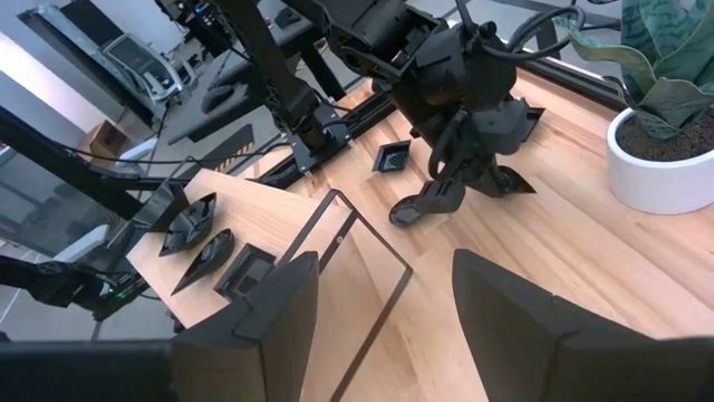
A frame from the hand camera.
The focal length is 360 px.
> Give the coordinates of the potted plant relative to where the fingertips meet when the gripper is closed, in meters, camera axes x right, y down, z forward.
(0.269, -0.082, 0.217)
